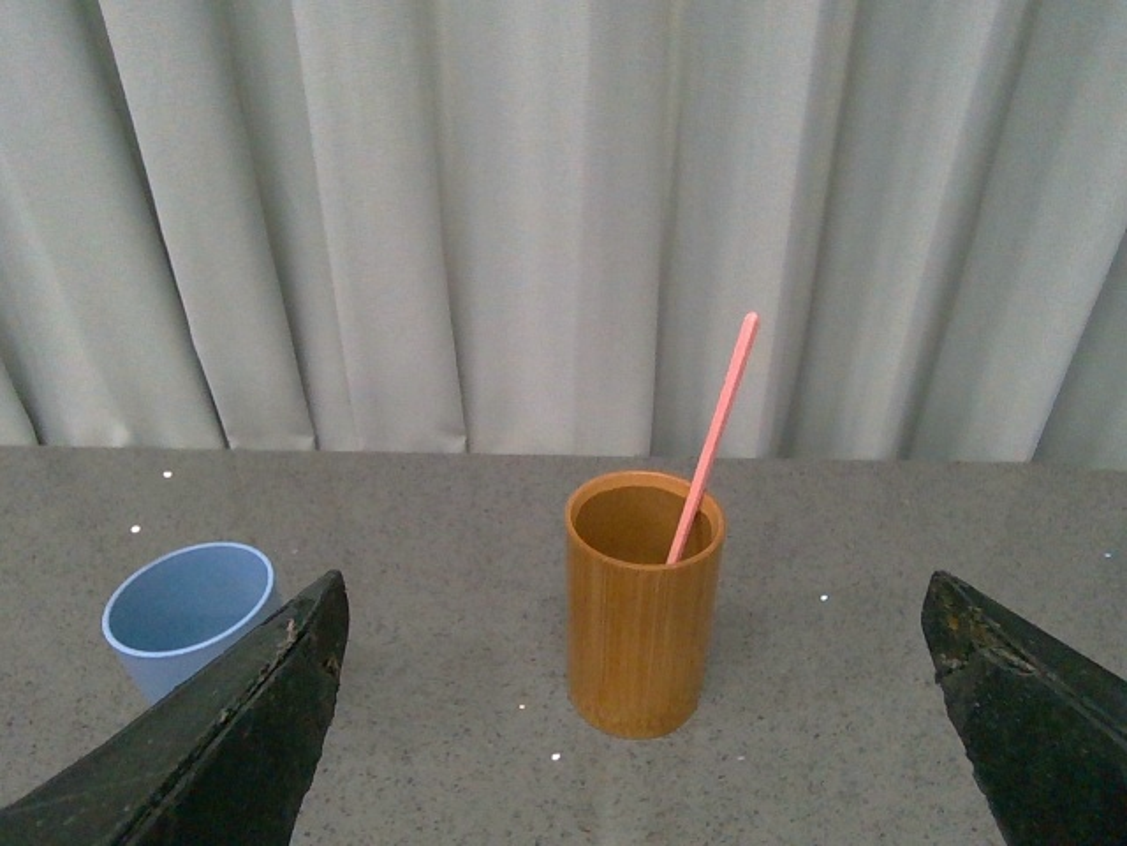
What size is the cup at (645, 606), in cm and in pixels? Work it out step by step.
True size: about 14.9 cm
Edges: (645, 471), (645, 737)
Size in the image = 737 - 471 = 266 px
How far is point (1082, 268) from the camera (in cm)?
55.2
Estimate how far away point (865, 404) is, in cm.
63.5
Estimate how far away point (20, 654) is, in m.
0.449
